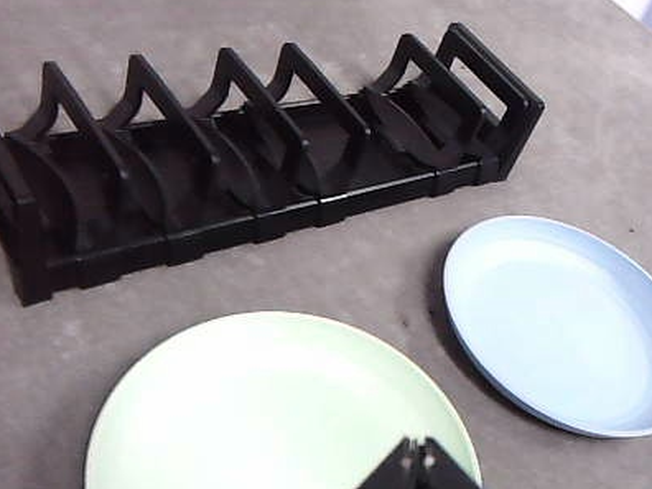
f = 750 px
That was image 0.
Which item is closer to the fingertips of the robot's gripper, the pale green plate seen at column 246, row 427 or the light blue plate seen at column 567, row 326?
pale green plate

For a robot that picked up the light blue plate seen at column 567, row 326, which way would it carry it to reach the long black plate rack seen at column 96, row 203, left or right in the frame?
left

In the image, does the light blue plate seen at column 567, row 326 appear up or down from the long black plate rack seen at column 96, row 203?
down

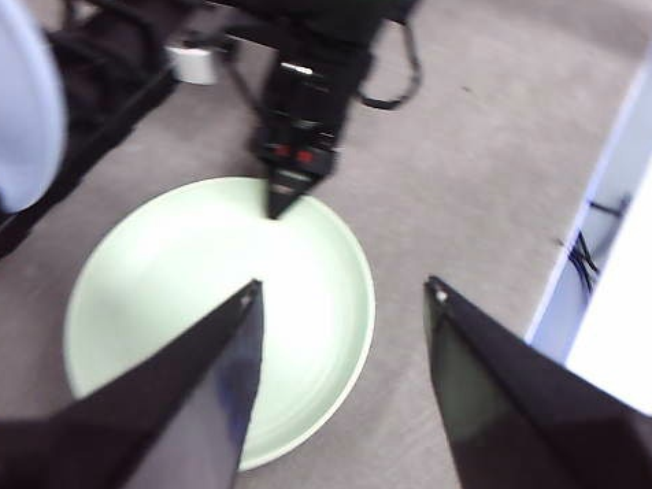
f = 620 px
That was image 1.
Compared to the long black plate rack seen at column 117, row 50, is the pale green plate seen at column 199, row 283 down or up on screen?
down

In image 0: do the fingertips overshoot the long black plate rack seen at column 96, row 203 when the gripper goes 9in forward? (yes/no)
no

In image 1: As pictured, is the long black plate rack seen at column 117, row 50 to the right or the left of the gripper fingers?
left

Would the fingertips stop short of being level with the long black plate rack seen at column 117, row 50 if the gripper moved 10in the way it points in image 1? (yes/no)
yes

